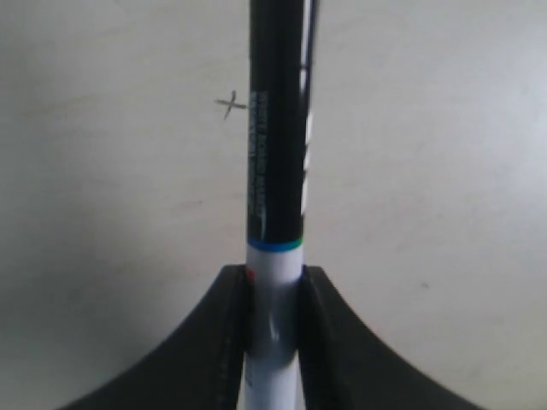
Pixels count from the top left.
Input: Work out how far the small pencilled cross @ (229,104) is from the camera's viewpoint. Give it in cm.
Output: 13.8 cm.
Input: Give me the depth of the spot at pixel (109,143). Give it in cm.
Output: 12.9 cm.
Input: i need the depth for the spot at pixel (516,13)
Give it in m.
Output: 0.167 m.
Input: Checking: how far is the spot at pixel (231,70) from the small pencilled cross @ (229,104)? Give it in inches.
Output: 0.4 in.
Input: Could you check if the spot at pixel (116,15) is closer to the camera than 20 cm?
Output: Yes.
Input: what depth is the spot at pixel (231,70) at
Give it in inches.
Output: 5.4 in.
